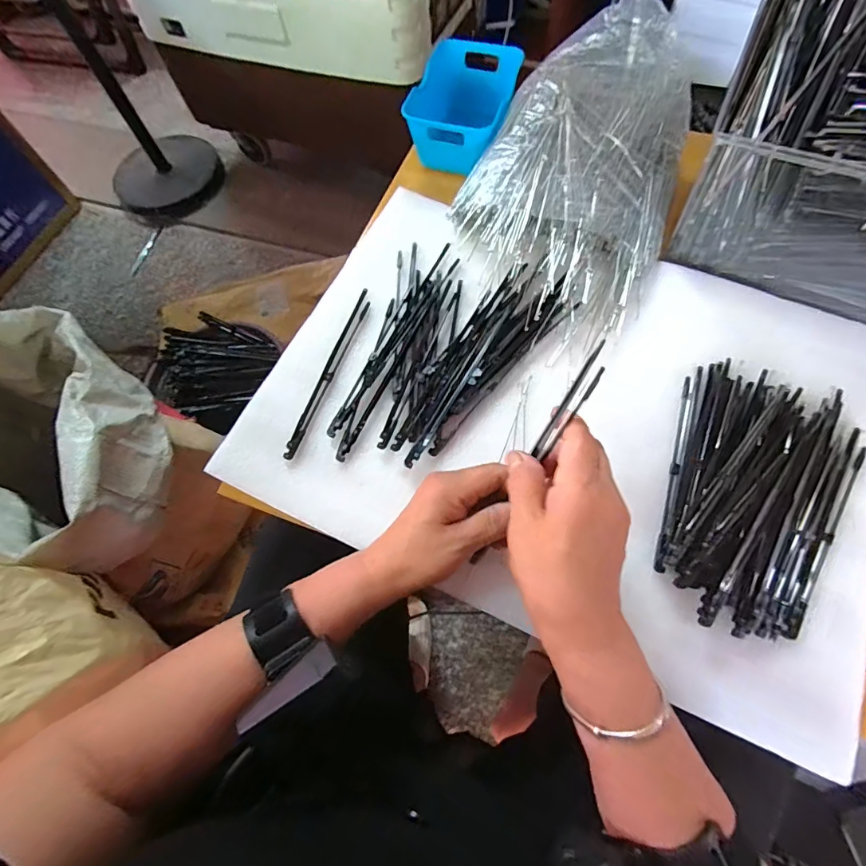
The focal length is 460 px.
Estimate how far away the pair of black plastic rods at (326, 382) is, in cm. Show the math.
Edges: (367, 293), (284, 458)
True size: about 17.4 cm
Apparent size = sqrt((367 - 284)^2 + (458 - 293)^2) = 185 px
Distance from the camera = focal length * true size / apparent size = 460 * 17.4 / 185 = 43.3 cm
